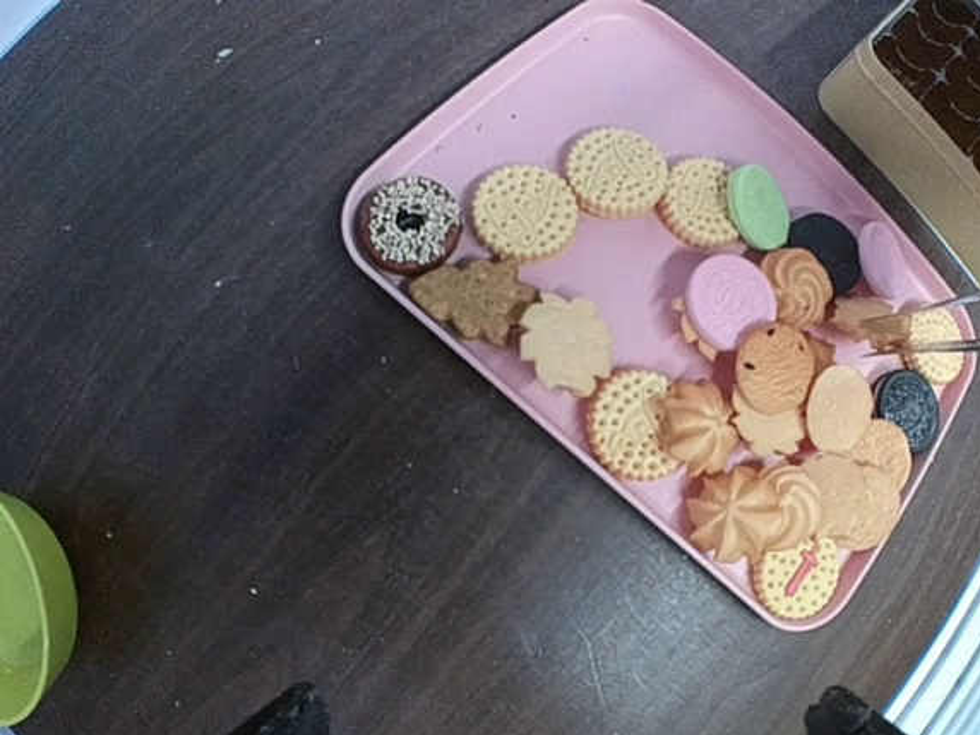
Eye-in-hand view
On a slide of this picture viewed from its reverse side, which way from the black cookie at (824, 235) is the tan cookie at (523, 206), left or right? Right.
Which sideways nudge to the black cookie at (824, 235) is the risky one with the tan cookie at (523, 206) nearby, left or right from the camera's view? Left.
